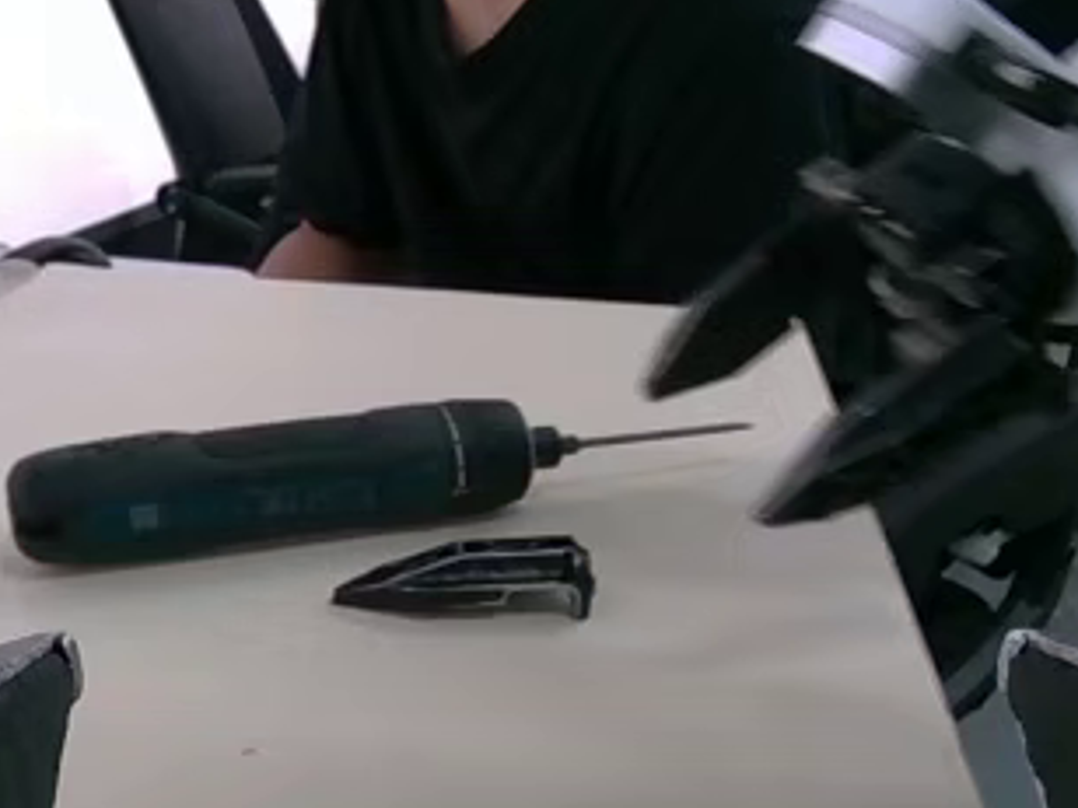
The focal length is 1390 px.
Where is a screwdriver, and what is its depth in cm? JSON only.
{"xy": [138, 494], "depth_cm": 42.7}
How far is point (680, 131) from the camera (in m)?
0.85
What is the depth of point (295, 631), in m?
0.41
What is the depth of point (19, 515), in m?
0.42
